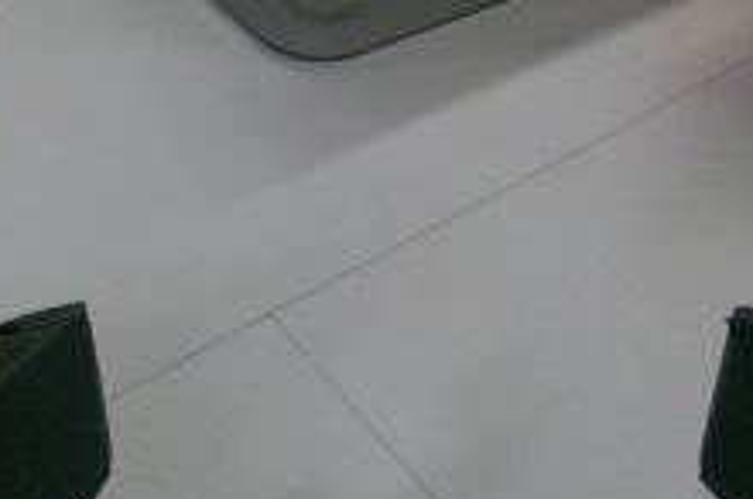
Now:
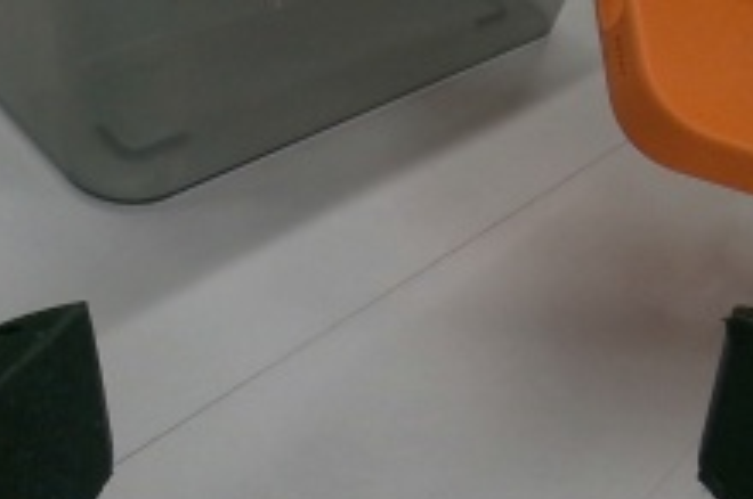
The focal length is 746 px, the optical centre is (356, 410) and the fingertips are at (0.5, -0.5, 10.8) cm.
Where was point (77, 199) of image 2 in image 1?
[261, 56]
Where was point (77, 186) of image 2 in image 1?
[263, 43]
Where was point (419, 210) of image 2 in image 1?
[612, 76]
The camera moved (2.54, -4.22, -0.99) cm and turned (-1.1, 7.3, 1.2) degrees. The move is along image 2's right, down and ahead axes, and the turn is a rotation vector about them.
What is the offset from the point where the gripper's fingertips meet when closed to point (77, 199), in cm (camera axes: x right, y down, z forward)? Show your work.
Same point in image 1: (261, 56)
Lens distortion: small
Without the rotation = (261, 56) rotated by (1.1, -7.3, -1.2) degrees = (153, 32)
Disparity in y = 32 - 199 = -167 px
Pixels from centre = 32 - 410 = -378 px
Depth = (focal length * move down - pixels from centre * move ahead) / disparity = (746 * (-4.22) - (-378) * (-0.99)) / (-167) = (-3148.12 - 374.22) / (-167) = -3522.34 / (-167) = 21.1 cm
Right of the camera = (x - centre x) * depth / focal length = (77 - 356) * 21.1 / 746 = -7.9 cm
Down from the camera = (y - centre y) * depth / focal length = (199 - 410) * 21.1 / 746 = -6.0 cm
Offset = (right, down, depth) - fingertips = (-7.9, -6.0, 21.1) - (0.5, -0.5, 10.8) = (-8.4, -5.5, 10.3) cm
Would closing now pinch that exact spot? no
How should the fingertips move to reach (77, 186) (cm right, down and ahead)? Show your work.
Same point in image 1: (263, 43)
Lens distortion: small
Without the rotation = (263, 43) rotated by (1.1, -7.3, -1.2) degrees = (155, 19)
Disparity in y = 19 - 186 = -167 px
Pixels from centre = 19 - 410 = -391 px
Depth = (focal length * move down - pixels from centre * move ahead) / disparity = (746 * (-4.22) - (-391) * (-0.99)) / (-167) = (-3148.12 - 387.09) / (-167) = -3535.21 / (-167) = 21.2 cm
Right of the camera = (x - centre x) * depth / focal length = (77 - 356) * 21.2 / 746 = -7.9 cm
Down from the camera = (y - centre y) * depth / focal length = (186 - 410) * 21.2 / 746 = -6.4 cm
Offset = (right, down, depth) - fingertips = (-7.9, -6.4, 21.2) - (0.5, -0.5, 10.8) = (-8.4, -5.9, 10.4) cm
Would closing now pinch that exact spot? no
